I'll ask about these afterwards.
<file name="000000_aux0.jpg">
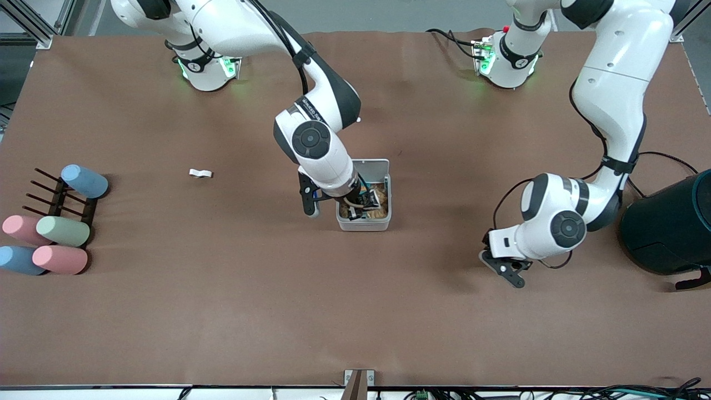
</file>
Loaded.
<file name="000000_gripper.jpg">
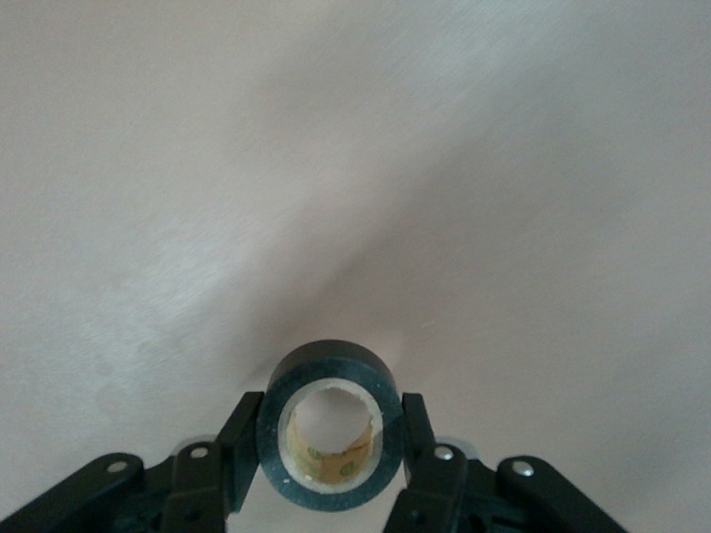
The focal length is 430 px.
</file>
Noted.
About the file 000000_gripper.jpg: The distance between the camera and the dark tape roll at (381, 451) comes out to 0.141m.
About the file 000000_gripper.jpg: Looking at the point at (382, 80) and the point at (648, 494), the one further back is the point at (648, 494).
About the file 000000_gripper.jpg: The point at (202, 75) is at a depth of 0.160m.
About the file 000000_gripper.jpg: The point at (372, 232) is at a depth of 0.175m.
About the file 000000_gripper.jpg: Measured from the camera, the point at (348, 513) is 0.197m away.
